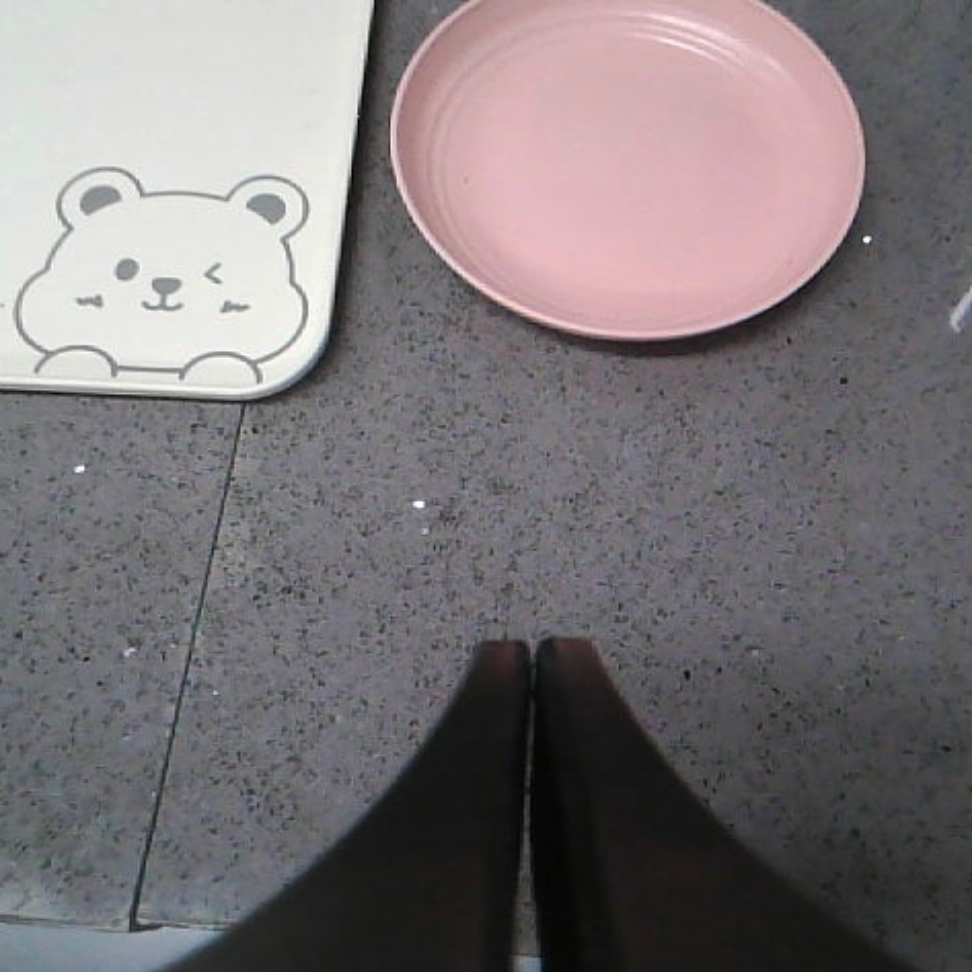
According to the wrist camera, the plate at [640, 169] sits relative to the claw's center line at 30mm up.
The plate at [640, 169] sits 447mm from the camera.
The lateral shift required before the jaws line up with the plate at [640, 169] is 50mm to the right.
